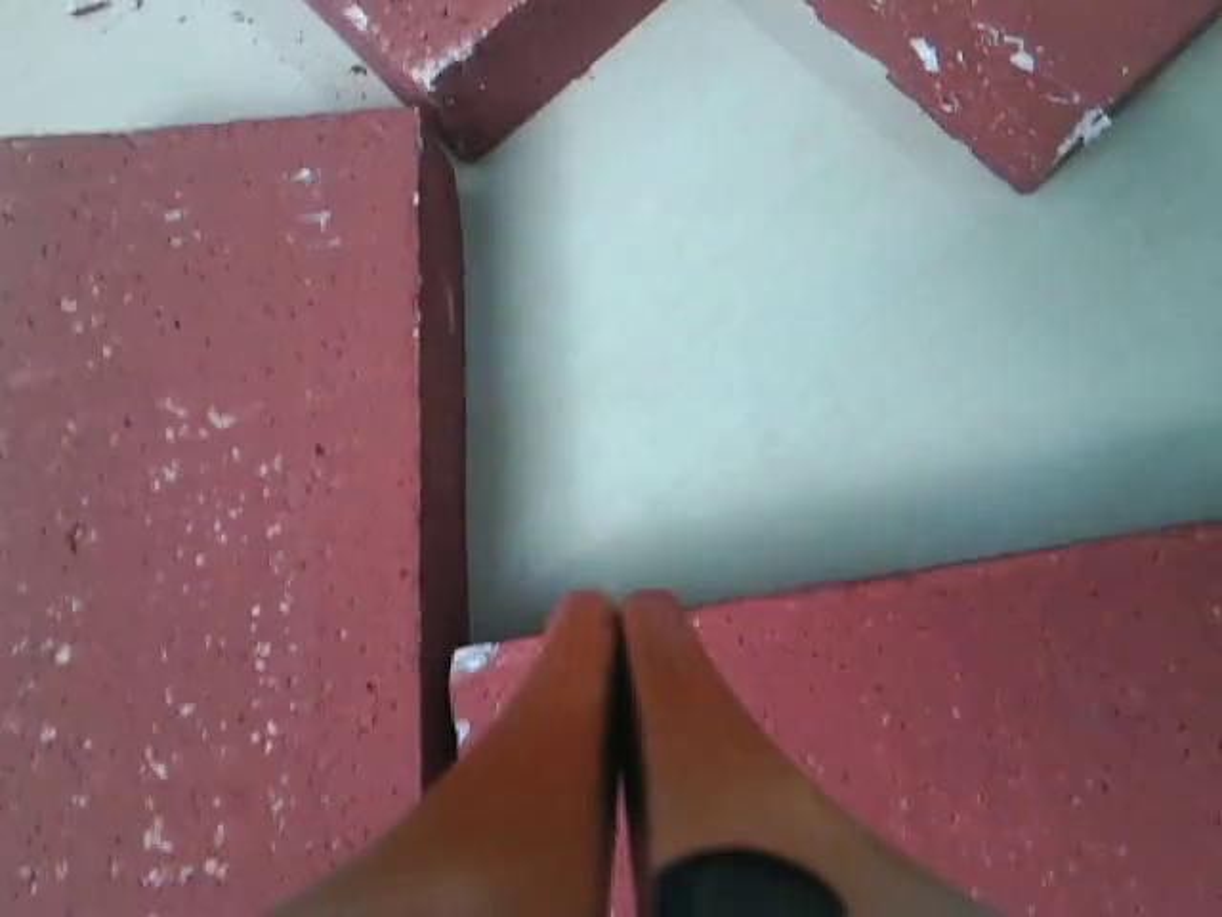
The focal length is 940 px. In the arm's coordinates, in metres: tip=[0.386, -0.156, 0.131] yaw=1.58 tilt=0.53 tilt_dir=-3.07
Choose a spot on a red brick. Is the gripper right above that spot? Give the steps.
Red brick: at (485, 62)
Spot straight below the gripper: (631, 616)
Error right in the picture ≈ -0.039 m
Error up in the picture ≈ 0.146 m
Picture right, in the arm's axes = (cos(yaw), sin(yaw)) = (cos(1.58), sin(1.58)) = (-0.009, 1.000)
Picture up, in the arm's axes = (-sin(yaw), cos(yaw)) = (-1.000, -0.009)
Move = error right * picture right + error up * picture up = -0.039 * (-0.009, 1.000) + 0.146 * (-1.000, -0.009) = (-0.146, -0.040) m
Target = tip + move = (0.386, -0.156) + (-0.146, -0.040) = (0.240, -0.196) m
Length of the move = sqrt((-0.146)^2 + (-0.040)^2) = 0.151 m
Lined up (within 0.02 m)? 0.151 >= 0.02, so no
